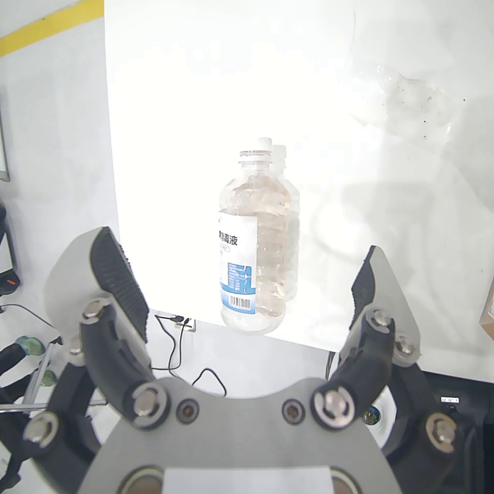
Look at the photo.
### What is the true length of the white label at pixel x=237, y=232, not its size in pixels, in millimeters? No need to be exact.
Roughly 87 millimetres.

